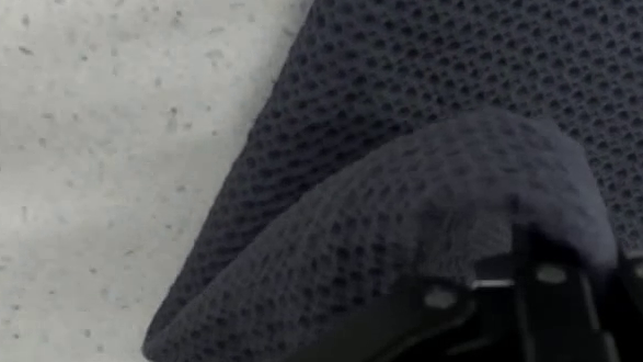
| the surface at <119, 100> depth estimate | 0.240 m |
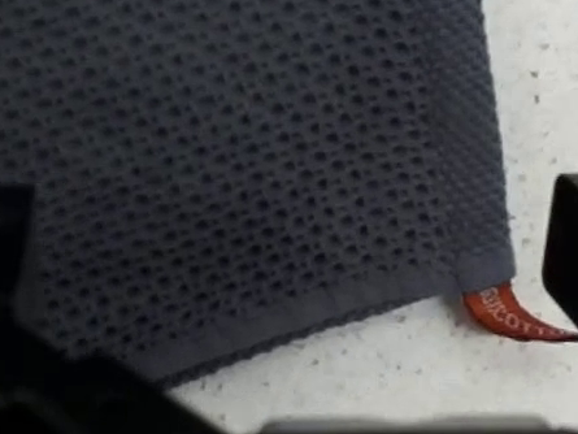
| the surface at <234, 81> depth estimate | 0.230 m |
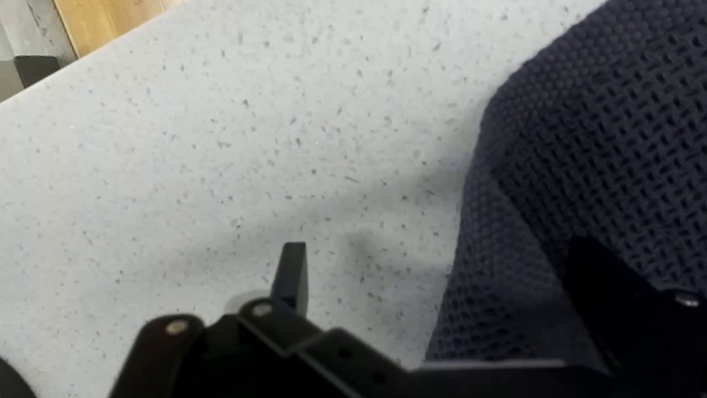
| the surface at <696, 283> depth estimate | 0.154 m |
